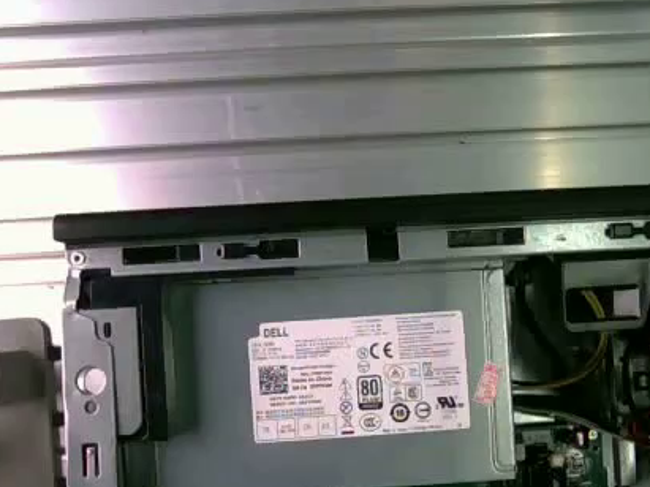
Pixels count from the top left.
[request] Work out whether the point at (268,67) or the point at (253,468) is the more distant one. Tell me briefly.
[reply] That's the point at (268,67).
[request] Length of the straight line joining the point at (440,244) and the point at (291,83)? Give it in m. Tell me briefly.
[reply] approx 0.213 metres
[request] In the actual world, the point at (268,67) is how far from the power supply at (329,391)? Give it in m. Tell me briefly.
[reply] About 0.241 metres, straight-line.
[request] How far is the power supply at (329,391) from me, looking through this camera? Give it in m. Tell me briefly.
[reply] It's roughly 0.220 metres from the lens.
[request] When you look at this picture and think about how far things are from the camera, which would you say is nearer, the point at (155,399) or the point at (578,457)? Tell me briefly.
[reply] Closer: the point at (155,399)
